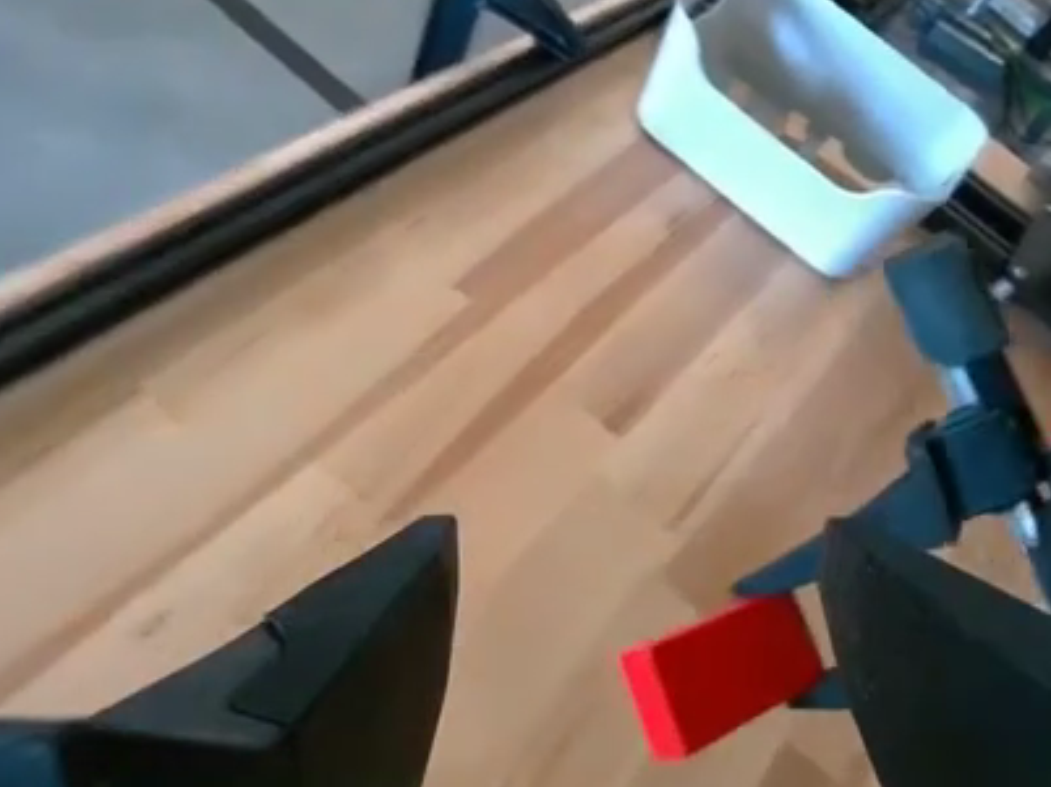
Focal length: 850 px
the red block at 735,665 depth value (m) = 0.244
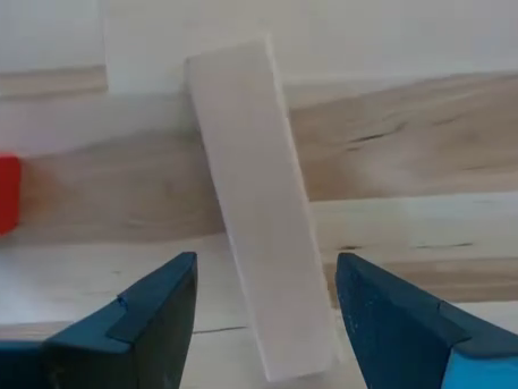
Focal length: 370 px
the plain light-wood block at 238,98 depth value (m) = 0.133
